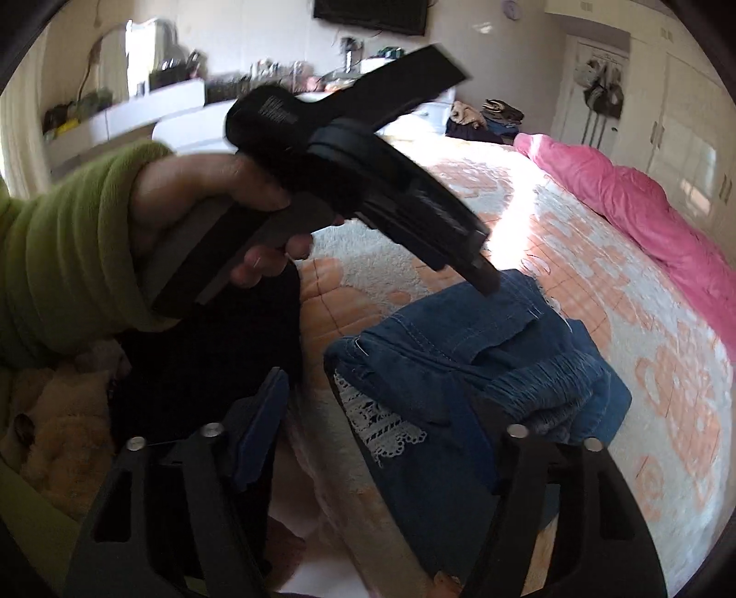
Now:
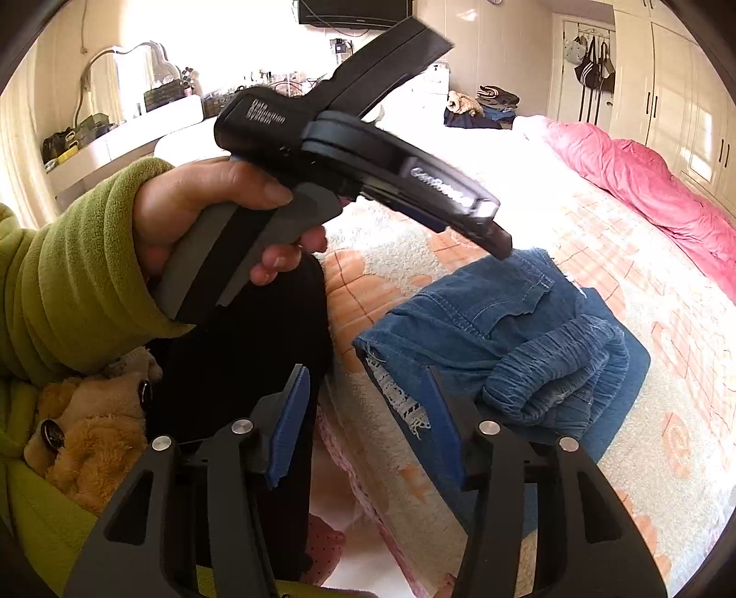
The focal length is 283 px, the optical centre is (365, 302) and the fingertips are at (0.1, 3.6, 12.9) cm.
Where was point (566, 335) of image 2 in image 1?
[556, 367]
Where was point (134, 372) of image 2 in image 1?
[103, 370]
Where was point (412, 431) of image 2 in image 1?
[373, 458]
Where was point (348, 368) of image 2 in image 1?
[315, 383]
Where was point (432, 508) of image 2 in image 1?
[388, 535]
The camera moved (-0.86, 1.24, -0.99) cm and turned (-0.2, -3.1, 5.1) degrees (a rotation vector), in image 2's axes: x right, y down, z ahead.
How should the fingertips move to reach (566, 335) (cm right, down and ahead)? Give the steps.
Same point in image 1: (556, 367)
Lens distortion: too large to triangulate
Depth by eye: about 14.2 cm
Right of the camera: about 12.5 cm
Down from the camera: about 2.0 cm
From the fingertips = (right, down, depth) - fingertips = (12.5, 2.0, 14.2) - (0.1, 3.6, 12.9) = (12.4, -1.6, 1.3) cm
Between the fingers? no
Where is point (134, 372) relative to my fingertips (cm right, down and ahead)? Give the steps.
Same point in image 1: (103, 370)
Lens distortion: too large to triangulate
Depth by eye: about 16.3 cm
Right of the camera: about -18.4 cm
Down from the camera: about 5.6 cm
From the fingertips = (right, down, depth) - fingertips = (-18.4, 5.6, 16.3) - (0.1, 3.6, 12.9) = (-18.5, 2.0, 3.4) cm
Between the fingers? no
